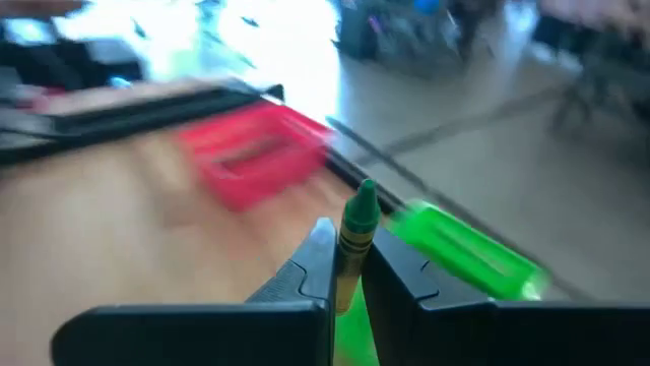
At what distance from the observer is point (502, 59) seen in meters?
3.73

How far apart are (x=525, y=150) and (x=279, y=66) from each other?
2.22 m

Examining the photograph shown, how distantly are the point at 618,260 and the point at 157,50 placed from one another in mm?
3312

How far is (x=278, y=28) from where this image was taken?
3513 millimetres

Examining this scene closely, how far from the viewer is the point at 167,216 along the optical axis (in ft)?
1.15

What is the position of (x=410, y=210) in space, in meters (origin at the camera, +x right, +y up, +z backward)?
(0.080, -0.027, -0.304)

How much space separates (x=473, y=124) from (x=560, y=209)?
3.081 ft

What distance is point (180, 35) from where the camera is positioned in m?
2.97

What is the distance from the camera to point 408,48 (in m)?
3.36

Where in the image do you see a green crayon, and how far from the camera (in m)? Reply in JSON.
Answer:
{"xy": [356, 239], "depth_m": 0.088}

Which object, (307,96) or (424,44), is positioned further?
(424,44)

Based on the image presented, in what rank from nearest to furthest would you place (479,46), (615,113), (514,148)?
1. (514,148)
2. (615,113)
3. (479,46)

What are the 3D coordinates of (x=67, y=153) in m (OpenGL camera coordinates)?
(-0.331, 0.037, -0.424)

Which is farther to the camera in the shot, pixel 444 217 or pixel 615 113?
pixel 615 113

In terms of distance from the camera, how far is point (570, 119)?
262.1 centimetres

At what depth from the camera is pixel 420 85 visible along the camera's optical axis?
3.01m

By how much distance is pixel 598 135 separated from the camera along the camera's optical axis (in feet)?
7.94

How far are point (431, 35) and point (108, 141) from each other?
345.2 centimetres
